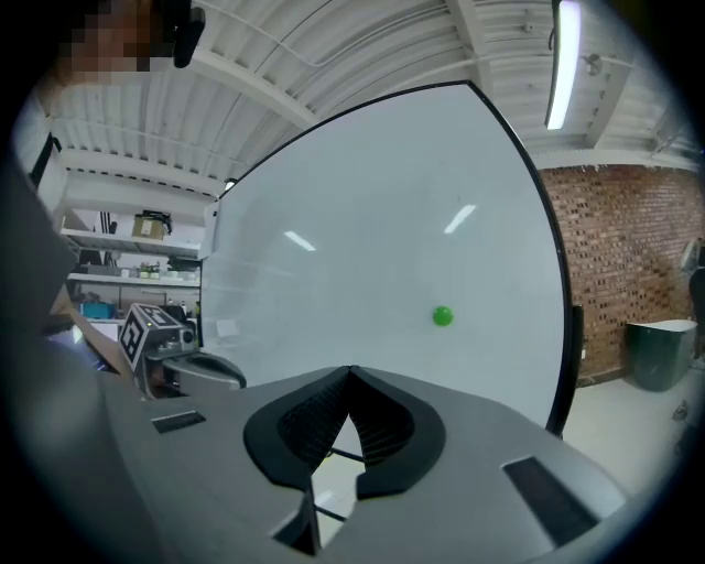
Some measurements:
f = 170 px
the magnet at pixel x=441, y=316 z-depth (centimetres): 24.4
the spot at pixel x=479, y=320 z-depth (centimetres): 21.7
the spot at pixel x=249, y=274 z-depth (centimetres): 46.0
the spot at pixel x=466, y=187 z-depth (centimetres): 23.6
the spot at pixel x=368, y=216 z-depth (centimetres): 31.2
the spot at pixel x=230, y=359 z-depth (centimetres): 49.9
